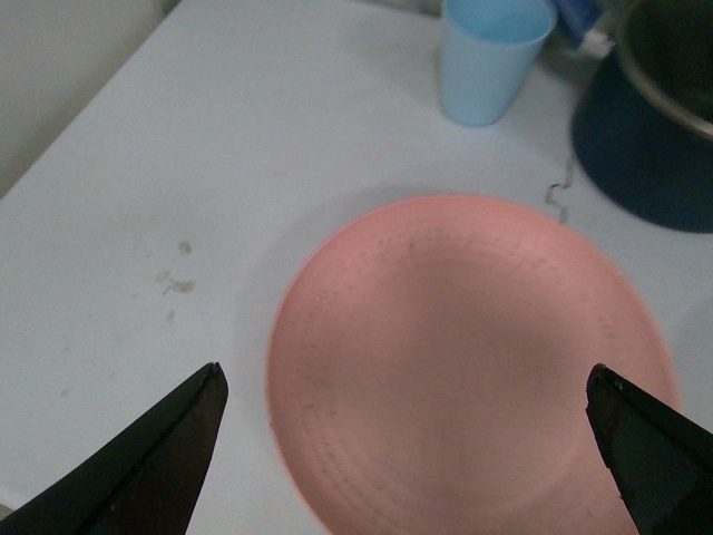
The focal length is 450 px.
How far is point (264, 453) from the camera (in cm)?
25.6
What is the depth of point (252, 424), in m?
0.263
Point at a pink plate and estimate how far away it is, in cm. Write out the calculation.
Pixel: (441, 333)
Opposite edges: (267, 365), (671, 365)
Size in the image = 671 - 267 = 404 px
Real size ≈ 22.8 cm
Distance from the camera = focal length * real size / size in the image = 450 * 22.8 / 404 = 25.4 cm
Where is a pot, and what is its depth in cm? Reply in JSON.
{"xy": [652, 108], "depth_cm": 26.6}
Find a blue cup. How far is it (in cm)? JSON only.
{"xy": [501, 52], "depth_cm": 29.6}
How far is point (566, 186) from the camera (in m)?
0.342
